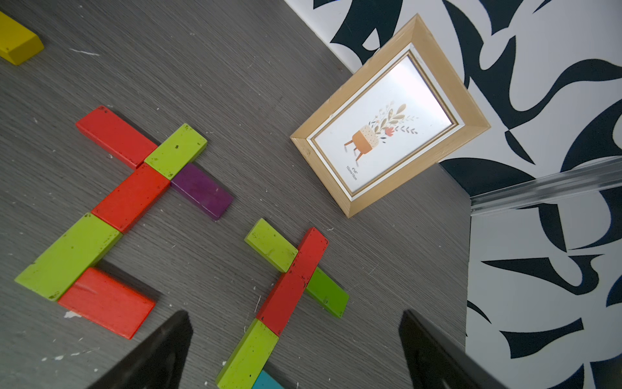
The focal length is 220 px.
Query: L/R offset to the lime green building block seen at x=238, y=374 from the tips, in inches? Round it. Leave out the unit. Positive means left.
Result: 2
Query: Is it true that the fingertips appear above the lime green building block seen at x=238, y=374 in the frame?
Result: yes
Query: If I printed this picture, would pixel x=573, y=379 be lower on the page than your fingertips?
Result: yes
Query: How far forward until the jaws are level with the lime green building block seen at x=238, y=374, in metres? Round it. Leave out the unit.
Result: 0.05
